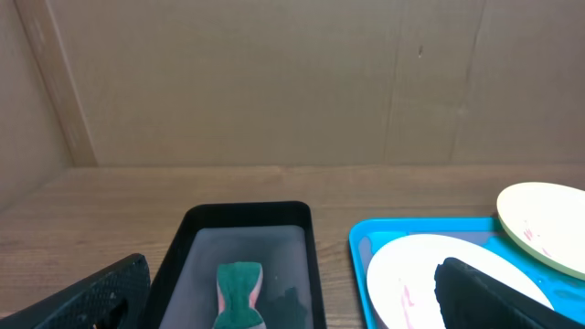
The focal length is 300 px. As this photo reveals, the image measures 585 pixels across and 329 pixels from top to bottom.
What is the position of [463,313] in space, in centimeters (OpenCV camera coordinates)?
(4.7, 4.1, 8.2)

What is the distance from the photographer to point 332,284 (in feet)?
1.214

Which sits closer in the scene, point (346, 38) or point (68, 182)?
point (346, 38)

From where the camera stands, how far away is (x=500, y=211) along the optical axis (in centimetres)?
43.4

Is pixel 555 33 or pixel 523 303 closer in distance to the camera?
pixel 523 303

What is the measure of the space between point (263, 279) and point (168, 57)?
46.6 centimetres

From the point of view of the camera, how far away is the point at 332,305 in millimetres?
343

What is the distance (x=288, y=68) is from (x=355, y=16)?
6.05 inches

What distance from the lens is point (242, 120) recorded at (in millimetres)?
637

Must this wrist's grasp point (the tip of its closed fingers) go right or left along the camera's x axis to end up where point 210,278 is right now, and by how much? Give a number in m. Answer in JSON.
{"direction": "left", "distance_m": 0.107}

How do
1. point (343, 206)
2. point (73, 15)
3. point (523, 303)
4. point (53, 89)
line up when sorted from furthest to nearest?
1. point (53, 89)
2. point (73, 15)
3. point (343, 206)
4. point (523, 303)

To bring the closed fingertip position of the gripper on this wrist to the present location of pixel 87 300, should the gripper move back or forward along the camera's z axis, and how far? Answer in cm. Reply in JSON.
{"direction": "back", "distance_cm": 2.8}

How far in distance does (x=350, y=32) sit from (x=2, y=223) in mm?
698

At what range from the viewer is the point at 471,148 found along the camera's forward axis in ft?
2.113

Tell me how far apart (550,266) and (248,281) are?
0.379 metres

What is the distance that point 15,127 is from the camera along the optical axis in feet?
1.878

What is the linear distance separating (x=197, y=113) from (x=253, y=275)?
0.405 m

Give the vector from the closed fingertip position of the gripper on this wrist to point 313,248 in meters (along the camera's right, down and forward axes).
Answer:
(0.027, 0.075, 0.295)

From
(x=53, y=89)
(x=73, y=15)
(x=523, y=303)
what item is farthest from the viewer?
(x=53, y=89)

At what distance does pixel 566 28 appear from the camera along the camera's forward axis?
1.760 ft

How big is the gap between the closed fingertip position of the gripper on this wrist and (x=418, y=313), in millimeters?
300

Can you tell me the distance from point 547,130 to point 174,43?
0.786 metres

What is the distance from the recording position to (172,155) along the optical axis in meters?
0.680

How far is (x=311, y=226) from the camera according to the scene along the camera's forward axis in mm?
428

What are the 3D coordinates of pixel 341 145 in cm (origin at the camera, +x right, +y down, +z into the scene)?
(10.3, -4.3, 65.3)

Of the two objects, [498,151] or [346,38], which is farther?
[498,151]

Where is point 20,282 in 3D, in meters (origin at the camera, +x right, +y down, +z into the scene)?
(-0.358, 0.154, 0.385)
